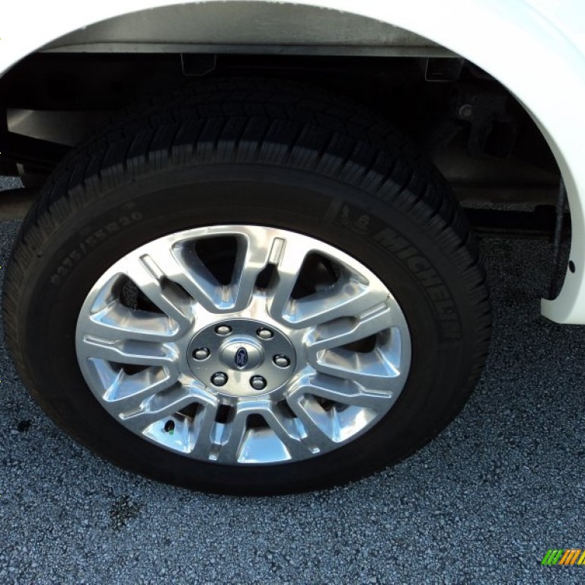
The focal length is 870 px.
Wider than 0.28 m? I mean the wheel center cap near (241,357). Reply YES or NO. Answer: NO
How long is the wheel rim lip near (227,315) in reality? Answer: 0.55 m
